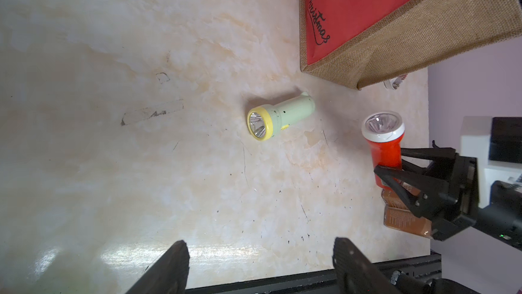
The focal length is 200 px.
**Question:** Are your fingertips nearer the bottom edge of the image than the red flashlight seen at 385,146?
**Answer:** Yes.

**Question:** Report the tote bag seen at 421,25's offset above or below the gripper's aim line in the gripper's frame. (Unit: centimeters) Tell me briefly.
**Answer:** Estimate: 9.4cm up.

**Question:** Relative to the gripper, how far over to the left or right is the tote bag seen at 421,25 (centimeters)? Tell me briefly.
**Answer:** Estimate: 23.5cm right.

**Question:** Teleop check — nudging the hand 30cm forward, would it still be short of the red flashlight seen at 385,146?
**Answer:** no

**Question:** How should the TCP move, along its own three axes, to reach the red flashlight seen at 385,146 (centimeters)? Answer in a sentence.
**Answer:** Move 16.2cm right, 3.6cm down and 16.5cm forward.

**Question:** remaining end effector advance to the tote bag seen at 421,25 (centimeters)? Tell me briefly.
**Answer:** 26.6cm or so.

